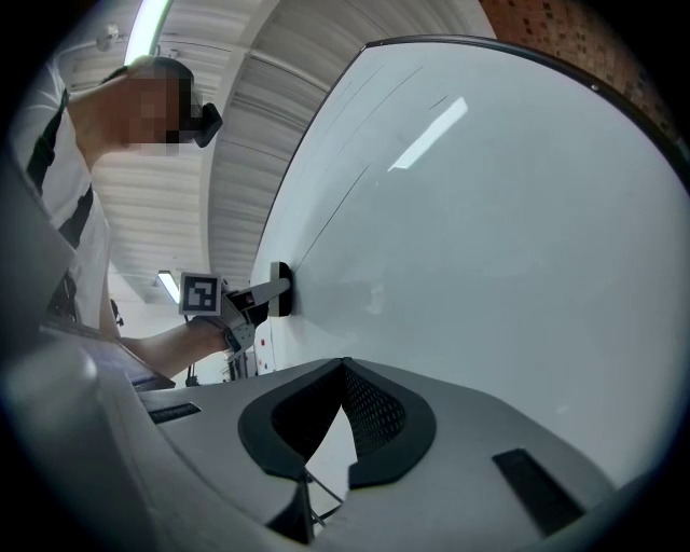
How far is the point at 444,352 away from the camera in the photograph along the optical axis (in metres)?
0.107

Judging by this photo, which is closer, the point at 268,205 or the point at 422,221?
the point at 422,221

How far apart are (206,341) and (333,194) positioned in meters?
0.314

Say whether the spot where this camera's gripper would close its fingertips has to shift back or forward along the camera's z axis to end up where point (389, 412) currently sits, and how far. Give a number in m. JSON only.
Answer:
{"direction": "back", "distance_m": 0.046}

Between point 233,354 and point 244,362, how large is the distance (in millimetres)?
1575

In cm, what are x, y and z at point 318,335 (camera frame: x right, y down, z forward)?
(-4.1, 10.0, 25.7)

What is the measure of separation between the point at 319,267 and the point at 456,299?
20.2 centimetres

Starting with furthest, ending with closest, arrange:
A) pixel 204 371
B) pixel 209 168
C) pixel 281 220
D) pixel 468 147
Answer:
pixel 204 371 > pixel 209 168 > pixel 281 220 > pixel 468 147

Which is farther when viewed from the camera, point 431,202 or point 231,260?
point 231,260

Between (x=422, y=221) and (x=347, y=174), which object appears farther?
(x=347, y=174)

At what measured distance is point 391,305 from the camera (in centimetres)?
15.1

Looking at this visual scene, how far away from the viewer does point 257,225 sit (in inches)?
83.17

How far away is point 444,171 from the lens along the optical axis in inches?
4.36

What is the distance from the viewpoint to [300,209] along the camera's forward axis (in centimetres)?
35.0

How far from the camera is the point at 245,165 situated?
135.2 cm

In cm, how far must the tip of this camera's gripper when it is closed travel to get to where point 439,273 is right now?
10.0

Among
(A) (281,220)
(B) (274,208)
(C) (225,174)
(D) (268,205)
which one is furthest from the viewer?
(D) (268,205)

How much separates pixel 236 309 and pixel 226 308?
16 mm

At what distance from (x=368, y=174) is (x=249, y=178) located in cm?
194.3

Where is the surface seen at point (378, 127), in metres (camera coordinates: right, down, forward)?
(0.047, -0.197, 0.169)

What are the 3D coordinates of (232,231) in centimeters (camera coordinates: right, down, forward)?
(-157.8, -63.1, 201.1)

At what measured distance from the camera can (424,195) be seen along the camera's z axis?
0.127 m

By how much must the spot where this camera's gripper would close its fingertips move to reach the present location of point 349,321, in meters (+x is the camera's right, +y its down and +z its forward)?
(0.015, 0.005, 0.092)

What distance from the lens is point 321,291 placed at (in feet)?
0.835

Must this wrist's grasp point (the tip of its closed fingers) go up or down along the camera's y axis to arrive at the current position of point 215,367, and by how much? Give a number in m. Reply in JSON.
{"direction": "down", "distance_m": 1.639}

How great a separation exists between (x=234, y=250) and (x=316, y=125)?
2617 mm

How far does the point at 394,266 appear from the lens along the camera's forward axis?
0.152 metres
